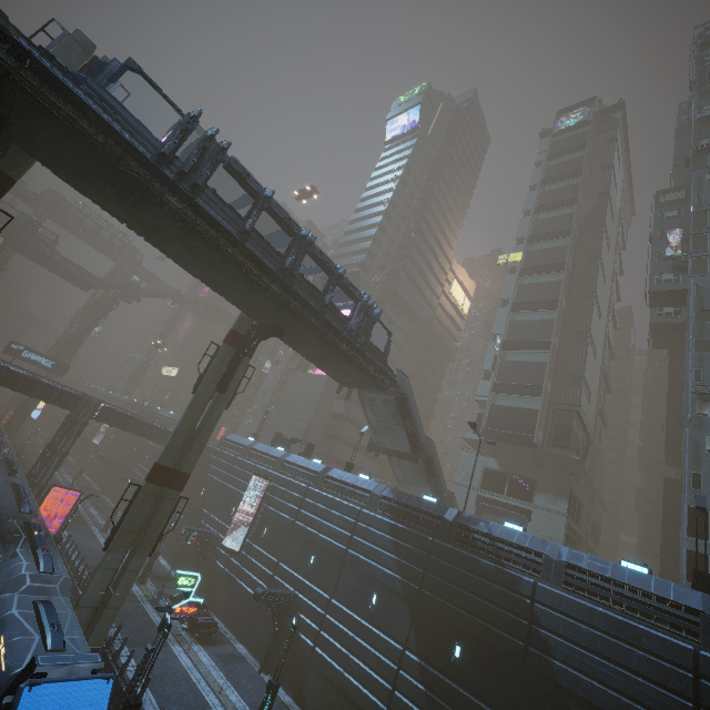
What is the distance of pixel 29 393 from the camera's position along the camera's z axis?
3161cm

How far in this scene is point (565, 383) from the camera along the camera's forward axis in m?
41.4

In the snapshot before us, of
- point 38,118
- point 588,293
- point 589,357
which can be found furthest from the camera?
point 588,293

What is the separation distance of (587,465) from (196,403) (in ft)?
147

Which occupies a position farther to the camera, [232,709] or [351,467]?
[351,467]

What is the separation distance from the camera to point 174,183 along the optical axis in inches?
575

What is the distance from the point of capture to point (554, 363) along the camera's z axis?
42125 millimetres

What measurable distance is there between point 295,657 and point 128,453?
45257 mm

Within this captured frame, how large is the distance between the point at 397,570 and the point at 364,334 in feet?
50.1

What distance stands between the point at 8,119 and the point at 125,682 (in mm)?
25228

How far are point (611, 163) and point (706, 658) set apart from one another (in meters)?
62.3

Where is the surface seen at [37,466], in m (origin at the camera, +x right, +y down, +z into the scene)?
(-29.85, 10.47, 33.34)

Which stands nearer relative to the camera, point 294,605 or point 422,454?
point 294,605

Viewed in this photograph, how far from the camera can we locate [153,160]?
13992 mm

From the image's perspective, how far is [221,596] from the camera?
3016 cm

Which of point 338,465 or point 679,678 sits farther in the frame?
point 338,465

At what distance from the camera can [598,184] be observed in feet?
174

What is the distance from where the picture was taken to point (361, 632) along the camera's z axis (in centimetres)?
2192

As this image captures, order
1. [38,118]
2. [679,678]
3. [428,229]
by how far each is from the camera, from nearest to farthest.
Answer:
[38,118], [679,678], [428,229]

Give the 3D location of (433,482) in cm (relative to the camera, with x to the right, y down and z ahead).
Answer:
(698, 1134, 3170)

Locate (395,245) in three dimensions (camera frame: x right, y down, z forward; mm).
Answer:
(7471, -20162, 65500)

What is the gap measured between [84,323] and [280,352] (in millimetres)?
37039

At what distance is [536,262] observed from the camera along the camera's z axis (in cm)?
4922
